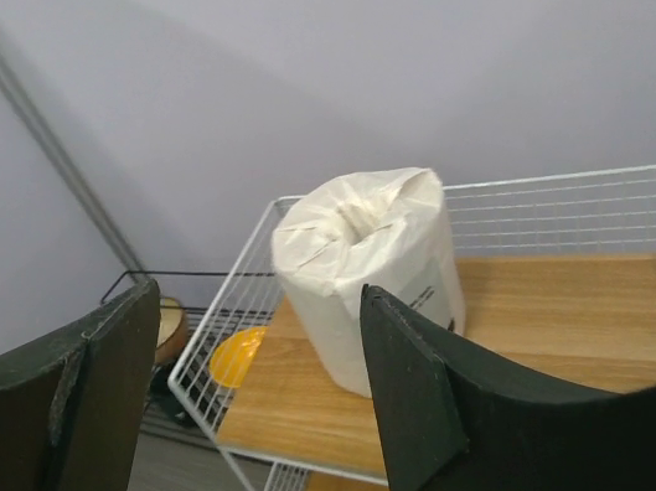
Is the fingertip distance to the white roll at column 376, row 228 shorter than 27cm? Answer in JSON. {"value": true}
